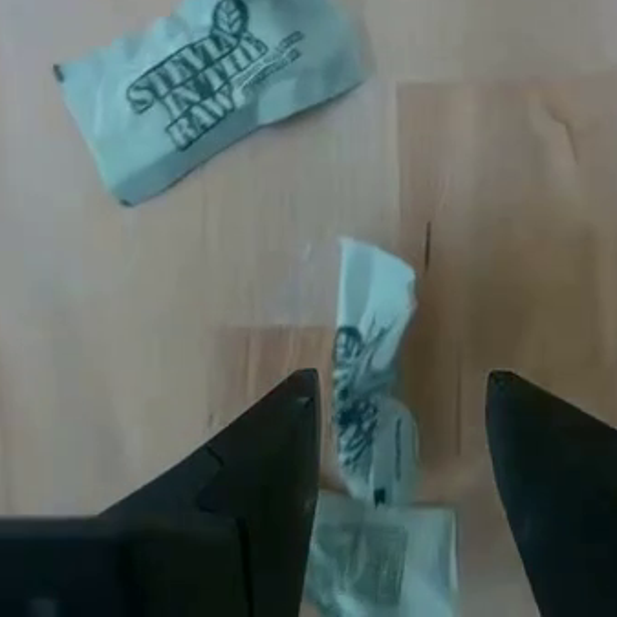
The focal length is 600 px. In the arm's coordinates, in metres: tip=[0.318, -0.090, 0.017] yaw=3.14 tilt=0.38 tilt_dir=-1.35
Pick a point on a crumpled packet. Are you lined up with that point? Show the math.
Crumpled packet: pixel (374, 370)
Going straight down, the gripper lands at: (406, 388)
Offset right in the picture ≈ -0.006 m
Offset up in the picture ≈ 0.004 m
Picture right, in the arm's axes = (cos(yaw), sin(yaw)) = (cos(3.14), sin(3.14)) = (-1.000, 0.002)
Picture up, in the arm's axes = (-sin(yaw), cos(yaw)) = (-0.002, -1.000)
Move = offset right × picture right + offset up × picture up = -0.006 × (-1.000, 0.002) + 0.004 × (-0.002, -1.000) = (0.006, -0.004) m
Target = tip + move = (0.318, -0.090) + (0.006, -0.004) = (0.324, -0.094) m
Distance to move = √(0.006² + (-0.004)²) = 0.007 m
Lined up (within 0.02 m)? 0.007 < 0.02, so yes
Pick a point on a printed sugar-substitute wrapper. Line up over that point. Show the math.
Printed sugar-substitute wrapper: pixel (209, 77)
Going straight down, the gripper lands at: (406, 388)
Offset right in the picture ≈ -0.039 m
Offset up in the picture ≈ 0.063 m
Picture right, in the arm's axes = (cos(yaw), sin(yaw)) = (cos(3.14), sin(3.14)) = (-1.000, 0.002)
Picture up, in the arm's axes = (-sin(yaw), cos(yaw)) = (-0.002, -1.000)
Move = offset right × picture right + offset up × picture up = -0.039 × (-1.000, 0.002) + 0.063 × (-0.002, -1.000) = (0.039, -0.063) m
Target = tip + move = (0.318, -0.090) + (0.039, -0.063) = (0.357, -0.153) m
Distance to move = √(0.039² + (-0.063)²) = 0.074 m
Lined up to begin with (within 0.02 m)? 0.074 ≥ 0.02, so no
